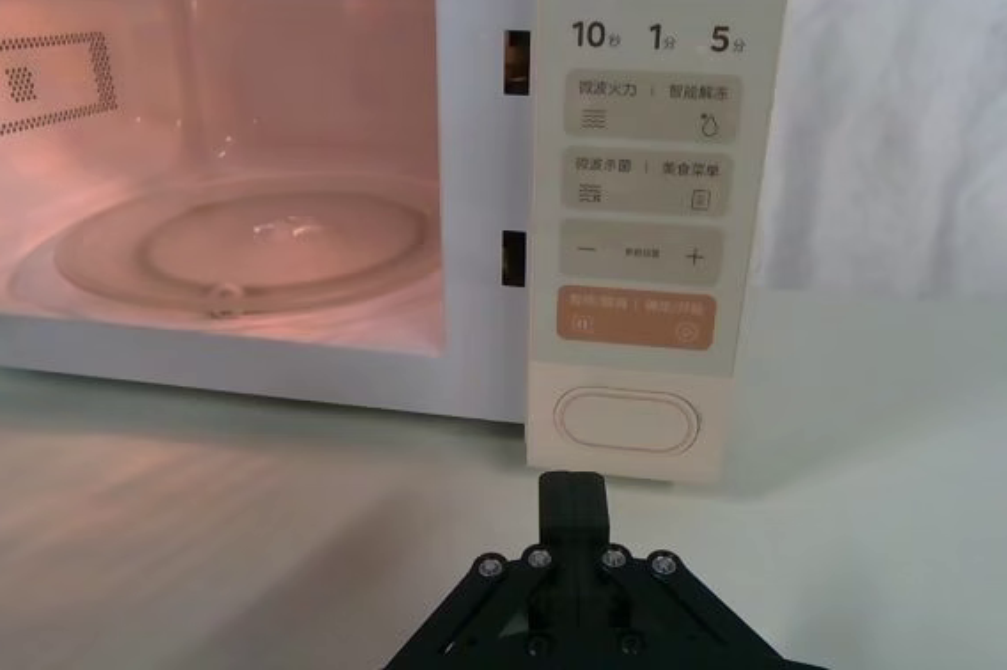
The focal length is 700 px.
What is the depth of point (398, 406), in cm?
32.5
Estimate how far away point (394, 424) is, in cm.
34.3
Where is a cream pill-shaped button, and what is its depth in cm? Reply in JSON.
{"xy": [630, 417], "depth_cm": 28.1}
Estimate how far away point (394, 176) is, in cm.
57.5
